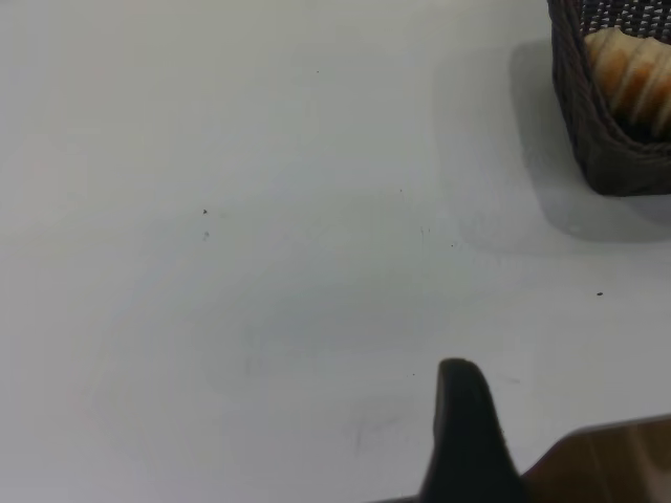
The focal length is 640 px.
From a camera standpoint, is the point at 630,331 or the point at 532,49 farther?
the point at 532,49

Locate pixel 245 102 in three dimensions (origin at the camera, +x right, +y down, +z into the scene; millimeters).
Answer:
(-83, -136, 555)

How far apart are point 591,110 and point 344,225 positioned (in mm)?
190

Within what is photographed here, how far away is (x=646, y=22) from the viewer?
541 mm

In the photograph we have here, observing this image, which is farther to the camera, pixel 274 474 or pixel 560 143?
pixel 560 143

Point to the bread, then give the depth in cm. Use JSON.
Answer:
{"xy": [634, 79], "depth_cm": 45.4}

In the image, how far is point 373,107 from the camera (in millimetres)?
544

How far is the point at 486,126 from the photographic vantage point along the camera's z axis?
1.732 ft

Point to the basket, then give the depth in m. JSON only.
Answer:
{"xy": [619, 157], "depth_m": 0.406}

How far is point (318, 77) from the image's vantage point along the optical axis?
56.2 cm

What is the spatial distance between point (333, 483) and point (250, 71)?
35.5 centimetres

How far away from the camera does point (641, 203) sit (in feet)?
1.599

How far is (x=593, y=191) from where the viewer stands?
1.623 ft

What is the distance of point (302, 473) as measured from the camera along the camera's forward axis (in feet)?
1.363

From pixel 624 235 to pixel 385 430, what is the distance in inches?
8.97

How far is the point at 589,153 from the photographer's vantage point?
17.67 inches

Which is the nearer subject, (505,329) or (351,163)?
(505,329)

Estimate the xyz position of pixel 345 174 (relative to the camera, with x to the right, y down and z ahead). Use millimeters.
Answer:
(2, -68, 516)

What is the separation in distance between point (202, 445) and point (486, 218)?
0.861ft
